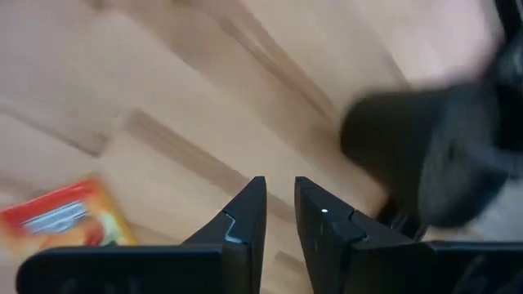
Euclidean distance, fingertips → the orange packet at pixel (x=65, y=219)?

161 mm

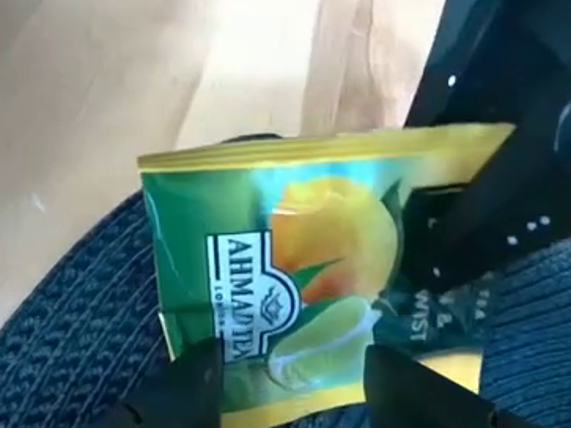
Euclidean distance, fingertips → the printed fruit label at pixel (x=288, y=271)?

22 mm

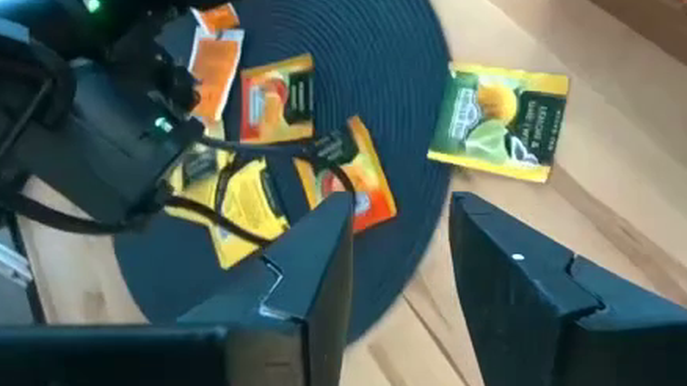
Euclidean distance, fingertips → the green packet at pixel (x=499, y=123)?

220 mm

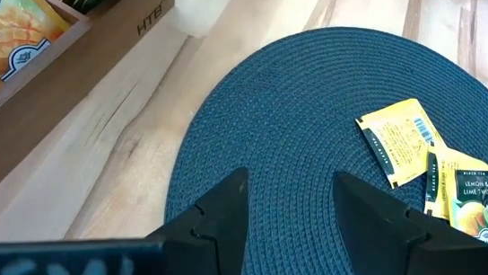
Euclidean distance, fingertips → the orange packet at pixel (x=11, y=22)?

169 mm

